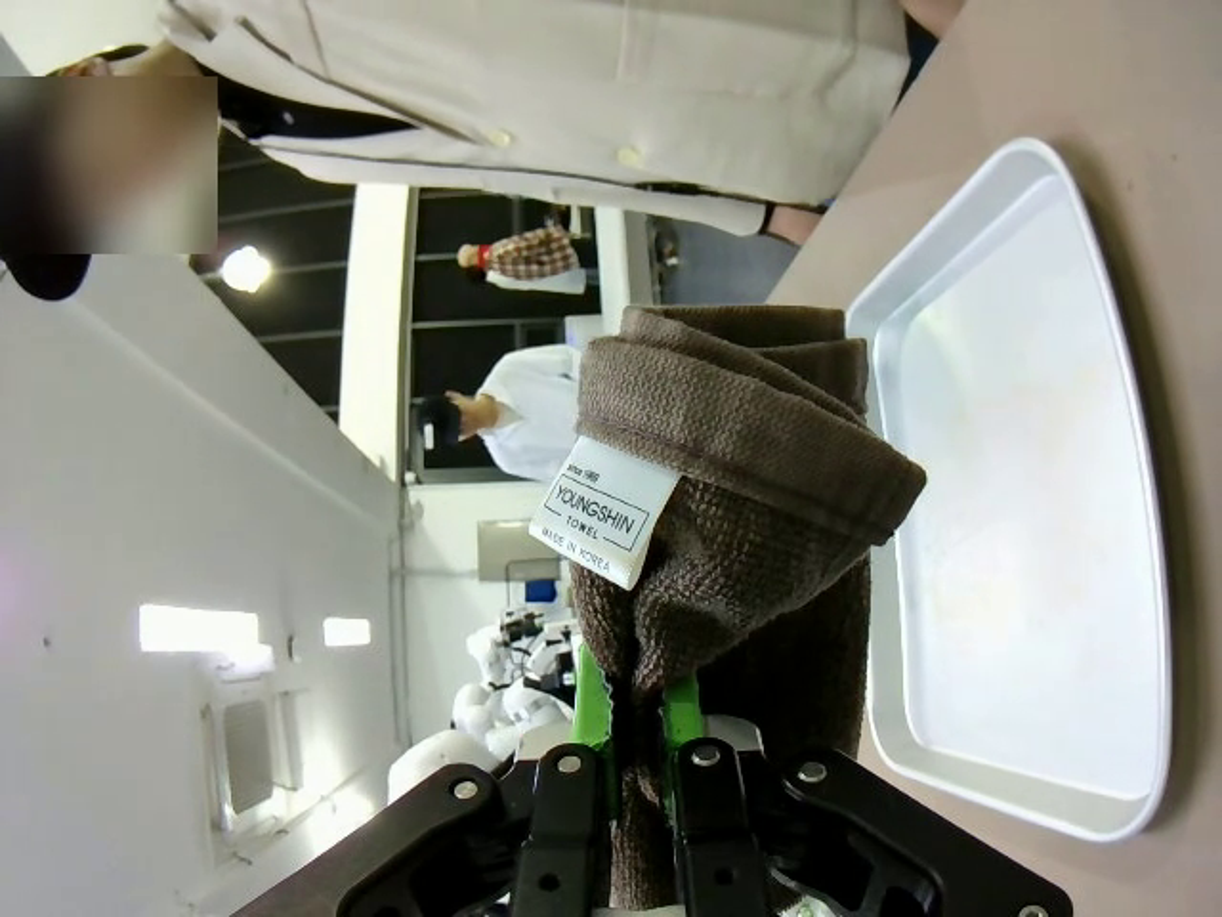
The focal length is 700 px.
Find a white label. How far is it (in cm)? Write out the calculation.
Position in the image: (604, 501)
Edges: (579, 563), (623, 453)
Span in pixels = √((623 − 579)² + (563 − 453)²) = 118 px
True span ≈ 2.1 cm
Distance = focal length × true span ÷ span in pixels = 700 × 2.1 ÷ 118 = 12.5 cm
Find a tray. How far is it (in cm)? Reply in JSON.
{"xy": [1020, 644], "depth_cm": 35.1}
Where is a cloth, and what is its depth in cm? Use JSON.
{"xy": [745, 396], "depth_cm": 10.8}
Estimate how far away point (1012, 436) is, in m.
0.361
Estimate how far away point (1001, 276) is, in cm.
35.7
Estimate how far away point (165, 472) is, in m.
2.345
